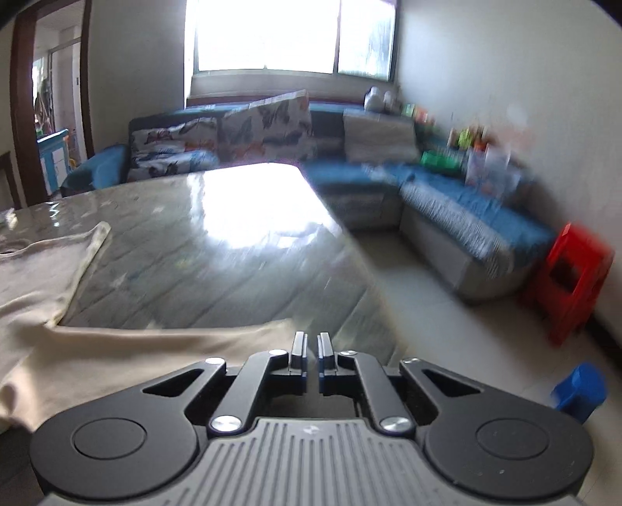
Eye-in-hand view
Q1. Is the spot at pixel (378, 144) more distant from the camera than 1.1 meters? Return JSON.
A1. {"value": true}

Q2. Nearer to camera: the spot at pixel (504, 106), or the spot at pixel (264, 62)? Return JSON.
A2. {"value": "spot at pixel (504, 106)"}

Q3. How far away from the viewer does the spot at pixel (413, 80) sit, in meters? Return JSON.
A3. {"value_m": 2.26}

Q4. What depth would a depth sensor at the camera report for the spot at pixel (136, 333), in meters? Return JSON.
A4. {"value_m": 0.20}

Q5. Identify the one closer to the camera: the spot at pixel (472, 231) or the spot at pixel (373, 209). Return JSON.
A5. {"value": "spot at pixel (472, 231)"}

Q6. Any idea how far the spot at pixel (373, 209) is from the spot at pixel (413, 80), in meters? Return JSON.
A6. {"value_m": 1.76}

